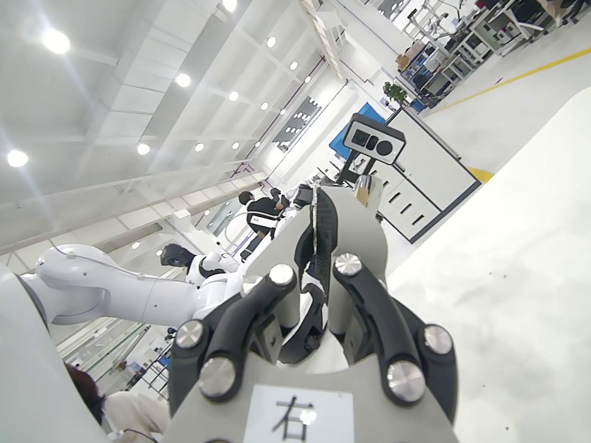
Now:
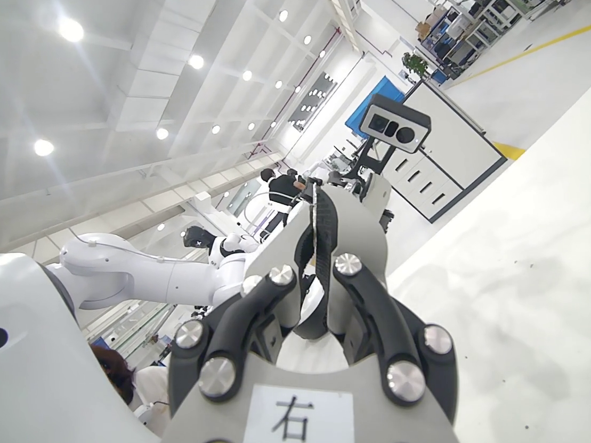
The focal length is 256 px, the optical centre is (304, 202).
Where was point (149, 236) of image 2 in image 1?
[122, 255]
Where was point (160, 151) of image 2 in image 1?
[140, 166]
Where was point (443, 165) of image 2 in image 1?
[422, 188]
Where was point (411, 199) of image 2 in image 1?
[392, 220]
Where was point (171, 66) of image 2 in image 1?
[157, 83]
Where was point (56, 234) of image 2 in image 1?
[23, 250]
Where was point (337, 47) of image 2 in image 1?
[322, 73]
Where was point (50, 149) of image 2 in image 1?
[24, 160]
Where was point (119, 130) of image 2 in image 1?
[98, 144]
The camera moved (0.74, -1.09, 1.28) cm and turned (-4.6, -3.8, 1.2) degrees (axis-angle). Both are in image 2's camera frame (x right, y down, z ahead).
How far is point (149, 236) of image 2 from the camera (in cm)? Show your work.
Match in image 1: (122, 255)
Lens distortion: too large to triangulate
Depth by eye ≈ 509.5 cm
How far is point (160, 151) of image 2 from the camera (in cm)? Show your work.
Match in image 1: (140, 166)
Lens distortion: too large to triangulate
Depth by eye ≈ 453.9 cm
